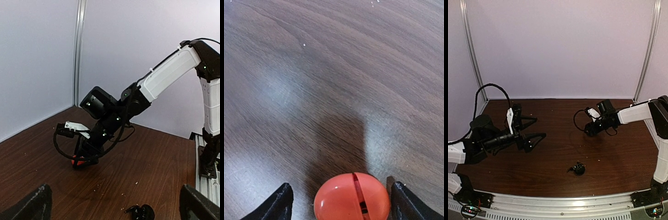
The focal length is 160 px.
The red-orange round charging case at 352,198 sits three inches from the camera.
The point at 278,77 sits five inches from the camera.
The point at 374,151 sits four inches from the camera.
